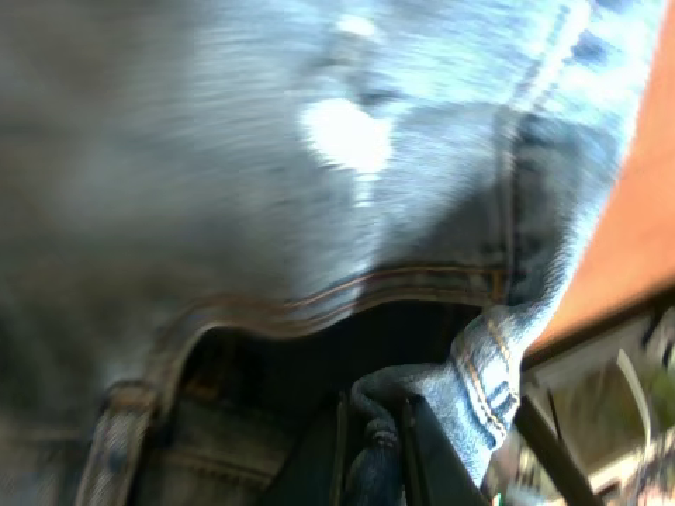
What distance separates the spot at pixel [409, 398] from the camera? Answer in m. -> The depth is 0.089 meters.
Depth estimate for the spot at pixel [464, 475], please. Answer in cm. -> The depth is 6.0 centimeters.
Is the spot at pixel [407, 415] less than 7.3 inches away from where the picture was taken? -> Yes.
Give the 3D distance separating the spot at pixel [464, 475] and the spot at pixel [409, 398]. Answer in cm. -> 2.9 centimeters
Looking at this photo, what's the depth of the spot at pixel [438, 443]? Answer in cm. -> Roughly 6.9 centimeters.
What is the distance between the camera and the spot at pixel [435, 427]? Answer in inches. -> It's roughly 3.0 inches from the lens.
